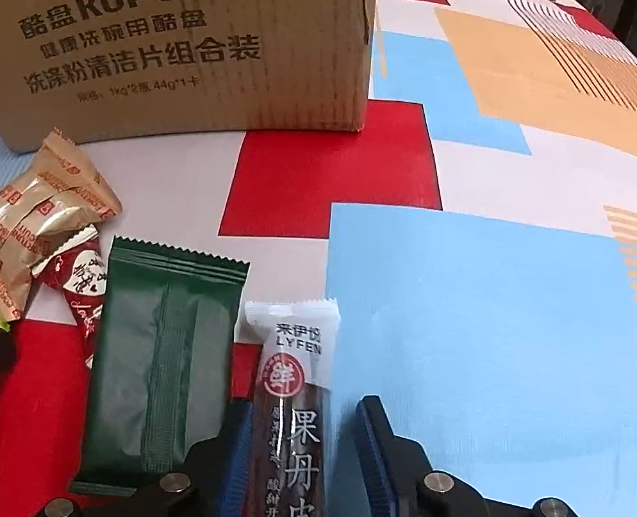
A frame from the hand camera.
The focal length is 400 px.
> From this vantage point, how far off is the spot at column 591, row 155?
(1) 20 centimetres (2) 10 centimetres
(1) 20 centimetres
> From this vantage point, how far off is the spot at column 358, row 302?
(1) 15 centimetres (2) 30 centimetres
(1) 15 centimetres
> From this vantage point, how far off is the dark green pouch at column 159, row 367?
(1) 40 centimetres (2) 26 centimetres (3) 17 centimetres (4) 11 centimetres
(4) 11 centimetres
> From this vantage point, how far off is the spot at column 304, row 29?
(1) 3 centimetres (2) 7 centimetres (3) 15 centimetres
(3) 15 centimetres
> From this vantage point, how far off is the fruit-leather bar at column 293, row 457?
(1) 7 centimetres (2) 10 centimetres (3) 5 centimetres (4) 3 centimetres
(2) 10 centimetres
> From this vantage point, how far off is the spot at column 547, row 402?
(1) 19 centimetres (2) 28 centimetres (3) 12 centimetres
(3) 12 centimetres
